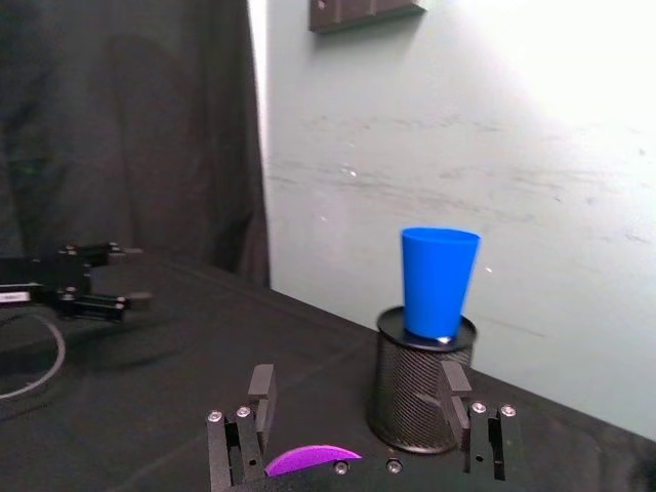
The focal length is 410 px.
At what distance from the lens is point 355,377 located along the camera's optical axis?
43.7 cm

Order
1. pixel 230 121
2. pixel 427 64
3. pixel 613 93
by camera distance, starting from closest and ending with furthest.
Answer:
pixel 613 93 → pixel 427 64 → pixel 230 121

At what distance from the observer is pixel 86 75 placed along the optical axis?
2.490ft

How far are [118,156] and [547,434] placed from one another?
2.795ft

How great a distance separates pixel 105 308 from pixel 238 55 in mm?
786

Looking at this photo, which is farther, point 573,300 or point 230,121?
point 230,121

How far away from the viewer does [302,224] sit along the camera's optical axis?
3.371 feet

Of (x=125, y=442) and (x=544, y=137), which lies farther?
(x=544, y=137)

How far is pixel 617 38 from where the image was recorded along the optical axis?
53.0 centimetres

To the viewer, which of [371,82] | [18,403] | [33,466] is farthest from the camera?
[371,82]

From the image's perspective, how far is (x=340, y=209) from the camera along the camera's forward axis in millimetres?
928

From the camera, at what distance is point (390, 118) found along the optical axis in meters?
0.796

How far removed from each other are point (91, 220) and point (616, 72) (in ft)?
3.031

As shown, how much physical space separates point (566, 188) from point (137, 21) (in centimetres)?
84.6

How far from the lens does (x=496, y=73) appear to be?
642 mm

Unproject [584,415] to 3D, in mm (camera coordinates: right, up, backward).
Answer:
(248, -163, -386)

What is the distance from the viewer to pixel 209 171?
3.179ft

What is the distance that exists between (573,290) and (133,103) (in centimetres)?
87.9

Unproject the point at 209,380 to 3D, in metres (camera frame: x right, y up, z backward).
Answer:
(-0.122, -0.139, -0.418)

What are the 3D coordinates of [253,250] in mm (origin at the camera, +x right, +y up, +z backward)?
(-203, -10, -1115)

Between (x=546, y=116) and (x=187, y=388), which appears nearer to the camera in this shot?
(x=187, y=388)

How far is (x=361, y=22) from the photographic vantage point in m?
0.781

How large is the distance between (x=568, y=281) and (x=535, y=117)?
258mm
